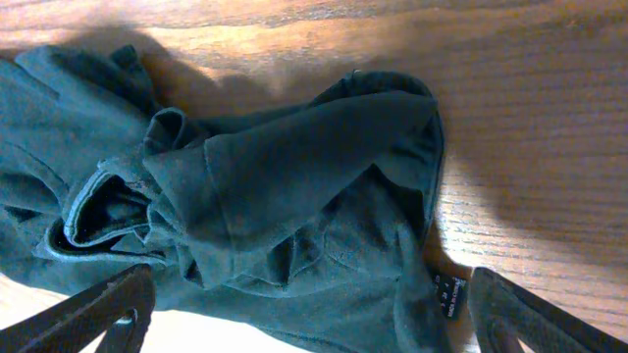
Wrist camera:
1. Work out how far left or right the garment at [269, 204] is from the claw. [millimeters] Positive means right.
-14
2. From the tips of the fingers, how far forward along the approach axis is the garment (millimeters)?
24
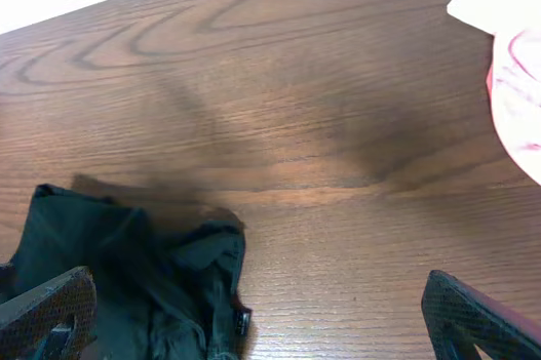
3. Work out how far left or right the cloth at [166, 278] is from the claw. [millimeters] Count right as positive.
-82
4. From the tips of the fingers, how far forward along the approach axis is the cloth at [166, 278] (millimeters)?
155
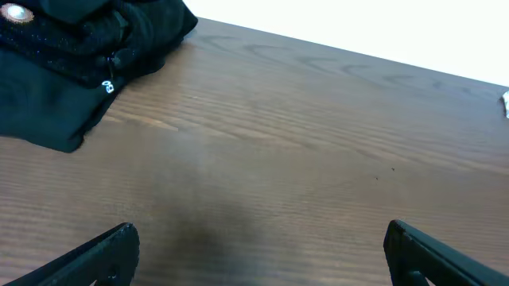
5. Work out how far left or right the garment at [56, 102] is from the claw. [millimeters] Positive means right.
-201
6. From the tips of the fingers, how far forward along the approach axis is the garment at [56, 102] (millimeters)?
178
